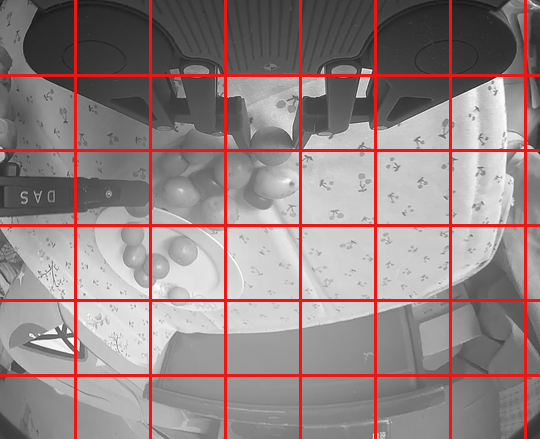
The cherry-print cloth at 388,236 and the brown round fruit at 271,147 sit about 17cm from each other.
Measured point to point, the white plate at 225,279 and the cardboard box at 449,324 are 41cm apart.
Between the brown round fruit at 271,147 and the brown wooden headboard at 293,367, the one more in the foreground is the brown round fruit.
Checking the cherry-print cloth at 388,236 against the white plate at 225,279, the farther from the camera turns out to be the white plate.
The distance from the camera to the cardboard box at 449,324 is 34cm.
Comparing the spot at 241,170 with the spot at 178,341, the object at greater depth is the spot at 178,341.
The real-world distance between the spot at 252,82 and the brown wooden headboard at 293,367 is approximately 36cm.
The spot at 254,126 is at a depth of 18cm.
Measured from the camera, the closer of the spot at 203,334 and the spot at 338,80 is the spot at 338,80.
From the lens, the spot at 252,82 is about 16cm away.
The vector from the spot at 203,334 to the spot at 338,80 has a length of 48cm.
